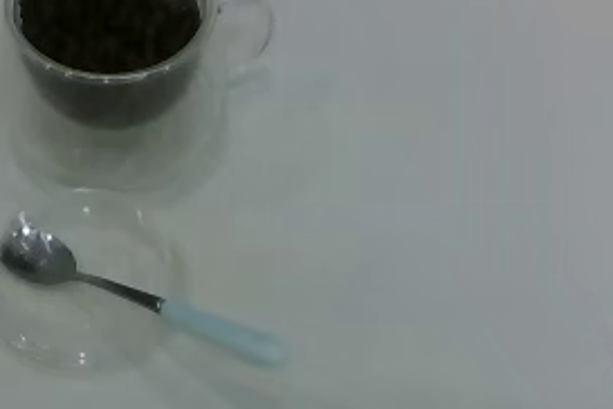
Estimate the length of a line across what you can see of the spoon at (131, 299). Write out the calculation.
Real size ~ 12.9 cm
Edges: (2, 236), (266, 366)
Apparent size = sqrt((266 - 2)**2 + (366 - 236)**2) = 294 px
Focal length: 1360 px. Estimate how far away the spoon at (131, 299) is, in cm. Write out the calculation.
Distance from the camera = focal length * real size / apparent size = 1360 * 12.9 / 294 = 59.7 cm
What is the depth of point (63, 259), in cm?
58.0
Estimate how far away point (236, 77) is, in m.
0.639
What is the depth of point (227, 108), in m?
0.628
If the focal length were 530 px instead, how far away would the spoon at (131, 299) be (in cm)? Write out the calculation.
Distance from the camera = focal length * real size / apparent size = 530 * 12.9 / 294 = 23.3 cm
